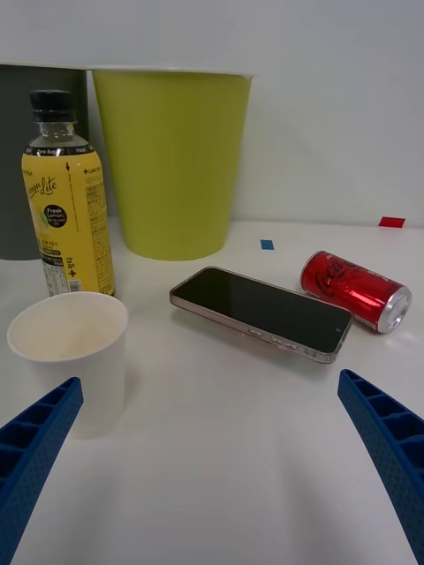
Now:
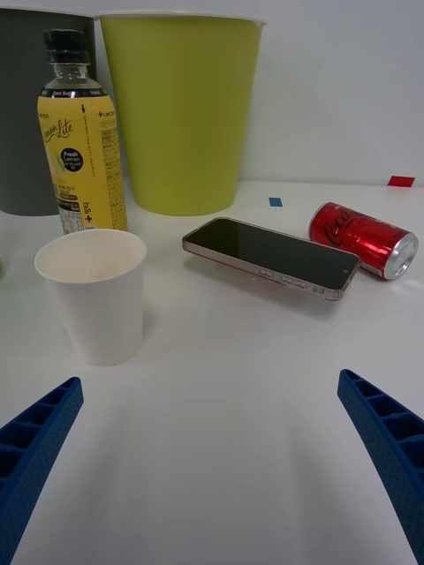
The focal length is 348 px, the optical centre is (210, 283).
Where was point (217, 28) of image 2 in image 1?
[207, 83]
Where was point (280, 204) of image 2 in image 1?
[272, 247]
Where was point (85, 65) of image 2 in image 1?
[71, 124]
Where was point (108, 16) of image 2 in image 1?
[100, 70]
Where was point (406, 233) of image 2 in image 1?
[399, 287]
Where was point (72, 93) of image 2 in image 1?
[58, 151]
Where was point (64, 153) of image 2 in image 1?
[48, 209]
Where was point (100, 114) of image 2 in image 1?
[85, 171]
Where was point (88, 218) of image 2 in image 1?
[72, 273]
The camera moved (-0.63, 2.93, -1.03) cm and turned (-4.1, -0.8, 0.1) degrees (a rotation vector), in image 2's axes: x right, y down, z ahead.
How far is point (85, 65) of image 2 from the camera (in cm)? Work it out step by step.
Same point in image 1: (71, 124)
Lens distortion: small
Corrected for the turn = (71, 124) rotated by (4.1, 0.8, -0.1) degrees = (71, 94)
Disparity in y = 94 - 65 = 29 px
Pixels from centre = 94 - 283 = -189 px
Depth = (focal length * move down - pixels from centre * move ahead) / disparity = (348 * 2.93 - (-189) * (-1.03)) / 29 = (1019.64 - 194.67) / 29 = 824.97 / 29 = 28.4 cm
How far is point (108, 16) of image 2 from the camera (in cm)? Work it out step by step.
Same point in image 1: (100, 70)
Lens distortion: too large to triangulate
Depth ≈ 36.7 cm
